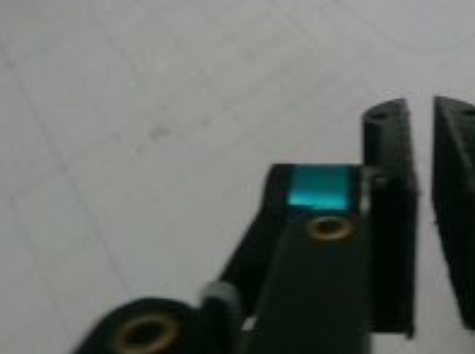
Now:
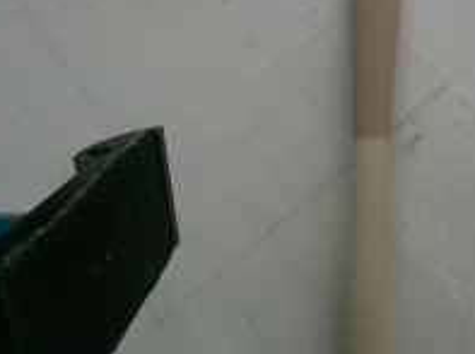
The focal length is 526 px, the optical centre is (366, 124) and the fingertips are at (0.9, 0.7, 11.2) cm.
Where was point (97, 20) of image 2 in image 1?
[168, 222]
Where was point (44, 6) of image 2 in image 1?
[102, 199]
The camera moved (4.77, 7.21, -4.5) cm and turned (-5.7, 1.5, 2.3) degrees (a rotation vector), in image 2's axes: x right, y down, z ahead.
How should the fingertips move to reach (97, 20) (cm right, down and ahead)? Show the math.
In image 1: (168, 222)
Lens distortion: small
With the camera's turn undone = (168, 222) rotated by (5.7, -1.5, -2.3) degrees = (158, 177)
Shift in y = 177 - 20 = 157 px
Pixels from centre = 177 - 124 = 53 px
Depth = (focal length * move down - pixels from centre * move ahead) / shift = (526 * 7.21 - 53 * (-4.5)) / 157 = (3792.46 - (-238.5)) / 157 = 4030.96 / 157 = 25.7 cm
Right of the camera = (x - centre x) * depth / focal length = (97 - 366) * 25.7 / 526 = -13.1 cm
Down from the camera = (y - centre y) * depth / focal length = (20 - 124) * 25.7 / 526 = -5.1 cm
Offset = (right, down, depth) - fingertips = (-13.1, -5.1, 25.7) - (0.9, 0.7, 11.2) = (-14.0, -5.8, 14.5) cm
Would closing now pinch that exact spot? no
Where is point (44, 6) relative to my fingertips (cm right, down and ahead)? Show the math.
In image 1: (102, 199)
Lens distortion: small
With the camera's turn undone = (102, 199) rotated by (5.7, -1.5, -2.3) degrees = (90, 158)
Shift in y = 158 - 6 = 152 px
Pixels from centre = 158 - 124 = 34 px
Depth = (focal length * move down - pixels from centre * move ahead) / shift = (526 * 7.21 - 34 * (-4.5)) / 152 = (3792.46 - (-153)) / 152 = 3945.46 / 152 = 26.0 cm
Right of the camera ≈ -16.1 cm
Down from the camera ≈ -5.9 cm
Offset = (right, down, depth) - fingertips = (-16.1, -5.9, 26.0) - (0.9, 0.7, 11.2) = (-17.0, -6.6, 14.8) cm
Would closing now pinch that exact spot? no
